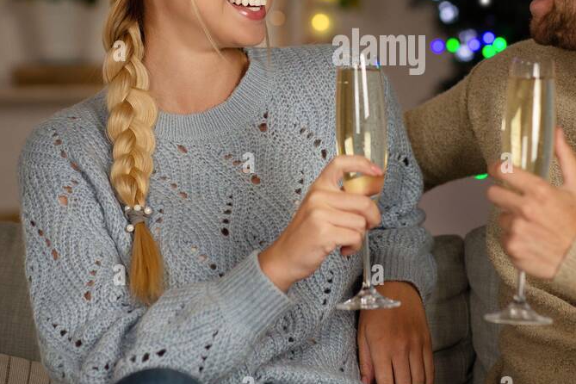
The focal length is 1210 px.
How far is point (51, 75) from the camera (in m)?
3.779
